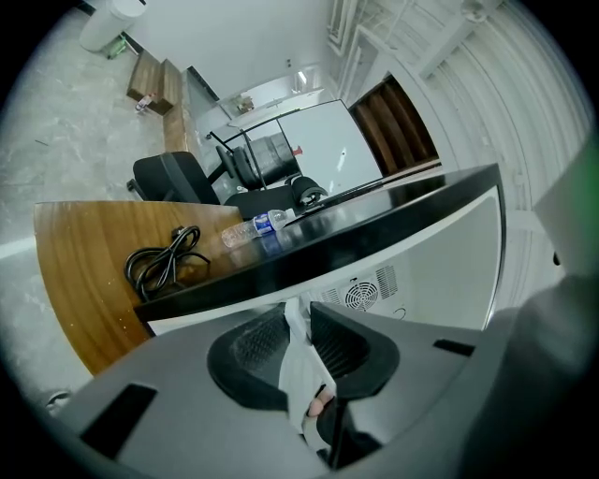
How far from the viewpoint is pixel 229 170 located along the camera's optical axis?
2.872 ft

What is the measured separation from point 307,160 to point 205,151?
3.854 feet

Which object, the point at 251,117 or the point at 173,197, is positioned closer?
the point at 173,197

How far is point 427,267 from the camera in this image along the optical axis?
0.23 m

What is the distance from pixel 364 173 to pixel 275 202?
124.6cm

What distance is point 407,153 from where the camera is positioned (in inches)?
57.71

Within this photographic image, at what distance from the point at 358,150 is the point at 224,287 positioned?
187.9 centimetres

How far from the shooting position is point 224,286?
0.09 meters

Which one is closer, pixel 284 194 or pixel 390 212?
pixel 390 212

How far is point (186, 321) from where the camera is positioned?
9.4 centimetres

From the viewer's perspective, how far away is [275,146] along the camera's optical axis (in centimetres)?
187.4

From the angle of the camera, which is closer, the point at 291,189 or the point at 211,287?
the point at 211,287

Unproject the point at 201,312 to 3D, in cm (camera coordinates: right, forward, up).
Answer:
(-7.7, 9.1, -6.1)

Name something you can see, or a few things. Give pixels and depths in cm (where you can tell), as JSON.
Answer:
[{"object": "thin white shelf", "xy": [302, 375]}, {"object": "coiled black cable", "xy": [164, 263]}, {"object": "bottle", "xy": [253, 227], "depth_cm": 38.9}]

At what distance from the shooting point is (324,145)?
146.4 centimetres

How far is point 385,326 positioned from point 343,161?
5.731 feet

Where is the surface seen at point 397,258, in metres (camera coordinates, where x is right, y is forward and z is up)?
(0.229, 0.291, -0.052)

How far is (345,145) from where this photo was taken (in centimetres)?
144.9
